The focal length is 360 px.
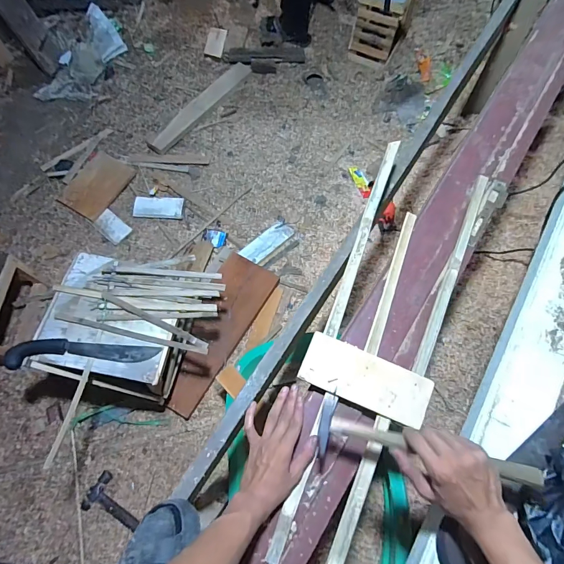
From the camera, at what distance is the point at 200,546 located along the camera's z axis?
0.38 meters

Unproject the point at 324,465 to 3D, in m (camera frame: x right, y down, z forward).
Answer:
(0.065, 0.282, 0.556)

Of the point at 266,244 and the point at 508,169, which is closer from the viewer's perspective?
the point at 508,169

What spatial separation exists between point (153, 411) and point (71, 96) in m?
1.49

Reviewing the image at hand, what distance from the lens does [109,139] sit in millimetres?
1583

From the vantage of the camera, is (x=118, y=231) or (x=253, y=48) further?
(x=253, y=48)

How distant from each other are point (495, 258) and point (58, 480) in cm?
144.2

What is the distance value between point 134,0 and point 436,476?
243.2cm

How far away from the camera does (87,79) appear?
1699mm

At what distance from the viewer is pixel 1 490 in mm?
1054

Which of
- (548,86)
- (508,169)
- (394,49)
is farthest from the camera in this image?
(394,49)

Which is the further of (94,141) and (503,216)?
(94,141)

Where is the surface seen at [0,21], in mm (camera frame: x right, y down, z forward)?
(-1341, -1240, 1718)

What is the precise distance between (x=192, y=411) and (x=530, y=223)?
120.0 centimetres

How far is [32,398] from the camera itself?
3.776ft

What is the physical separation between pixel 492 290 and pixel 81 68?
1.98 m

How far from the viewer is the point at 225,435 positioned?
616mm

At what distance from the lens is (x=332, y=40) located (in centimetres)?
182.3

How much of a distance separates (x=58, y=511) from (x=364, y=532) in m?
0.87

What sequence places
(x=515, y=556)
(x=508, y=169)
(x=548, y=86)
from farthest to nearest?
(x=548, y=86) → (x=508, y=169) → (x=515, y=556)

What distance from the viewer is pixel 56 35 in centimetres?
170.7

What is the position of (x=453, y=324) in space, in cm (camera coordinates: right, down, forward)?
(46.6, 11.6, 98.1)

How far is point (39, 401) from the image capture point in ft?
3.78
